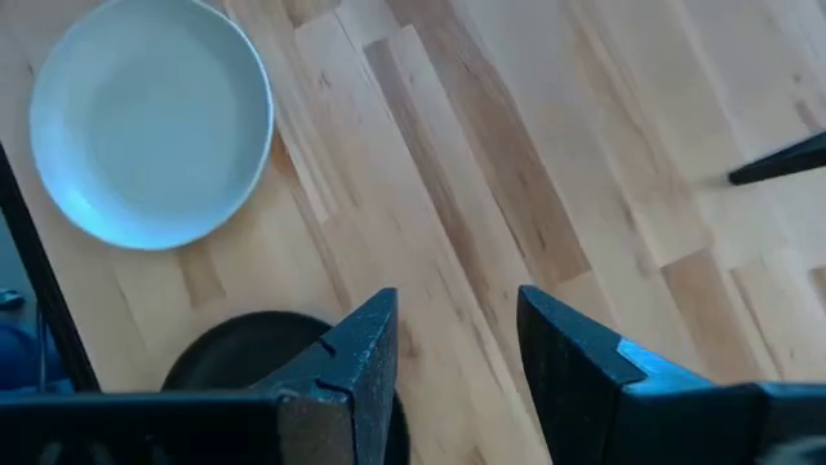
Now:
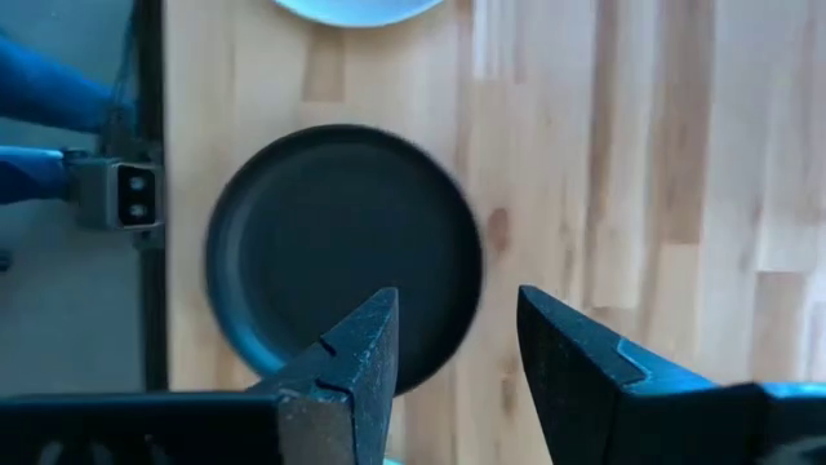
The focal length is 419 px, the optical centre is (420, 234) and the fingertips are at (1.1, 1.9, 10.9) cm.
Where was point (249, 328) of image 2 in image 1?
out of view
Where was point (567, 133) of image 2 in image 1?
[420, 229]
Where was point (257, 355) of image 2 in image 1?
out of view
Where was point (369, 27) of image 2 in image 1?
[219, 225]
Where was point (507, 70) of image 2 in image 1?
[344, 200]
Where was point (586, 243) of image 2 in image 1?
[485, 314]
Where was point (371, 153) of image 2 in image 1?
[268, 332]
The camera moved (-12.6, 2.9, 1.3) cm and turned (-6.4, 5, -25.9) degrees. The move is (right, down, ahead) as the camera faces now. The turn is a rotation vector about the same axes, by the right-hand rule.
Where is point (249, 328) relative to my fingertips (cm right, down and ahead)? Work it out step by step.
Same point in image 1: out of view, so can't triangulate
Estimated depth ≈ 30.0 cm
Right of the camera = (x - centre x) * depth / focal length = (249 - 420) * 30.0 / 419 = -12.2 cm
Down from the camera = (y - centre y) * depth / focal length = (328 - 234) * 30.0 / 419 = 6.7 cm
Offset = (right, down, depth) - fingertips = (-12.2, 6.7, 30.0) - (1.1, 1.9, 10.9) = (-13.3, 4.8, 19.1) cm
If I closed now, would that point be between the fingertips? no
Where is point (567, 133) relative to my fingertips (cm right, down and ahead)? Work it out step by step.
Same point in image 1: (420, 229)
Lens distortion: small
Without the rotation = (420, 229) rotated by (6.4, -5, 25.9) degrees = (397, 176)
Parallax in x = 397 - 567 = -170 px
Pixels from centre = 397 - 420 = -23 px
Depth = (focal length * move right - pixels from centre * move ahead) / parallax = (419 * (-12.6) - (-23) * 1.3) / (-170) = (-5279.4 - (-29.9)) / (-170) = -5249.5 / (-170) = 30.9 cm
Right of the camera = (x - centre x) * depth / focal length = (567 - 420) * 30.9 / 419 = 10.8 cm
Down from the camera = (y - centre y) * depth / focal length = (133 - 234) * 30.9 / 419 = -7.4 cm
Offset = (right, down, depth) - fingertips = (10.8, -7.4, 30.9) - (1.1, 1.9, 10.9) = (9.7, -9.3, 20.0) cm
If I closed now, would that point be between the fingertips? no
